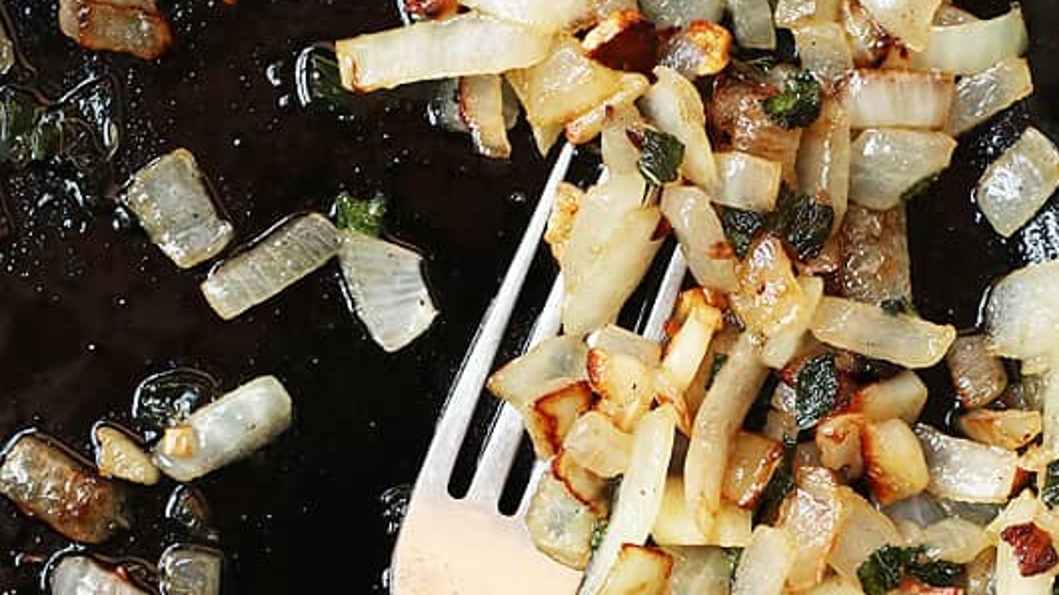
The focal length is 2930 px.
> Could you estimate how far the diced onion @ (436, 50) is from the camera (millimetres)?
392 mm.
> What's the depth to the fork tine @ (488, 340) (millimetres)?
395 mm.
> Depth of the point at (868, 572) from the viewer (millimetres)?
392 mm.
> Give me the depth of the point at (804, 154). Report lengths in millimetres.
394 mm.
> What's the camera depth reading for the point at (1012, 334) (millimetres)?
406 mm.
> I'd like the distance from the camera to the point at (846, 408). Report lengths in millimetres.
392 mm.
> Measure how far the fork tine @ (488, 340) and the diced onion @ (436, 50) are from each other. Report lengths in millimetres.
39 mm.
